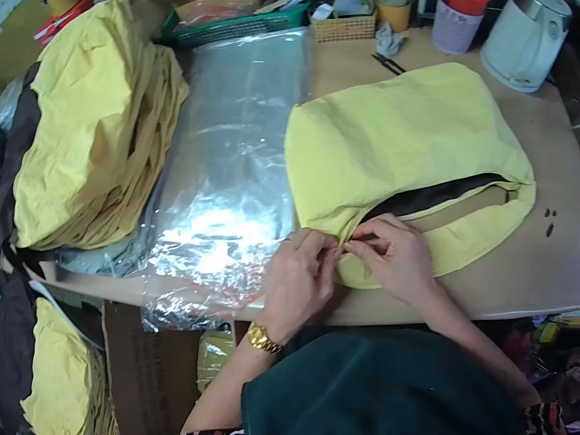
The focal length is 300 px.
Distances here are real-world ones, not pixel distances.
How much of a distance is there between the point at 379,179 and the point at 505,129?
22.4 cm

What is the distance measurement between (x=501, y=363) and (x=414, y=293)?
15.5 centimetres

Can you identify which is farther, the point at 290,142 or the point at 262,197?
the point at 262,197

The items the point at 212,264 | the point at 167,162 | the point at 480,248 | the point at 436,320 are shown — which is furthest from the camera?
the point at 167,162

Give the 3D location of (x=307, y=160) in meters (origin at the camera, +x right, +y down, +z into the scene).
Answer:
(0.020, -0.072, 0.375)

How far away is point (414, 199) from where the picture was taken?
0.42 meters

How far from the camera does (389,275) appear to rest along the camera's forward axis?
32.9 centimetres

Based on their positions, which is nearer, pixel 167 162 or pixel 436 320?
pixel 436 320

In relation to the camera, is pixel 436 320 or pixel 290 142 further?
pixel 290 142

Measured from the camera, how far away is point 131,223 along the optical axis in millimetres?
445

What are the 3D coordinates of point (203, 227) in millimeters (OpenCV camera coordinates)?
(-133, 14, 455)

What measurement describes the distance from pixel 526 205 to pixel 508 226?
0.04 meters

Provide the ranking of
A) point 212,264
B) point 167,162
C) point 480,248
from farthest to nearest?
point 167,162 > point 212,264 > point 480,248

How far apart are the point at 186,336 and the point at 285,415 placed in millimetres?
891

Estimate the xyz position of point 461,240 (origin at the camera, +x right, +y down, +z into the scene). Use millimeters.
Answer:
(239, 30, 373)

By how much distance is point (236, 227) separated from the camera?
450 mm

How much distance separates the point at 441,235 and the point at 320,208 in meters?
0.18

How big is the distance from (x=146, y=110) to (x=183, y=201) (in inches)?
6.50

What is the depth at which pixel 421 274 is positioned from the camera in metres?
0.31

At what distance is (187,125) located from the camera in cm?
51.8

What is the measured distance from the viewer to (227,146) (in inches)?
19.47

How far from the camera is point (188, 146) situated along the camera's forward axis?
19.93 inches

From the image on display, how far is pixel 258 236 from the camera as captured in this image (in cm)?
44.4
